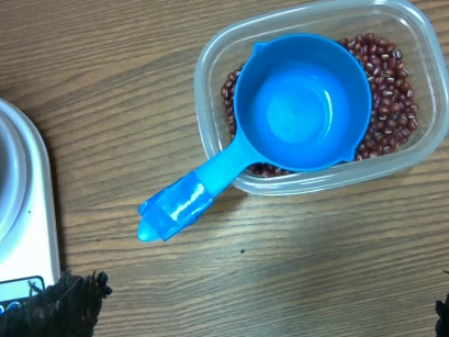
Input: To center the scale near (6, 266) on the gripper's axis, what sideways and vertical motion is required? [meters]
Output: 0.212 m left; 0.114 m down
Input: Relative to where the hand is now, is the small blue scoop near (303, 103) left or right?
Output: right
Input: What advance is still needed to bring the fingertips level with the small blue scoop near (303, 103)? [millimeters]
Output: ~187 mm
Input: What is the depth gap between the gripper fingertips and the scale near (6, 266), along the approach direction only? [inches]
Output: ~5.8 in
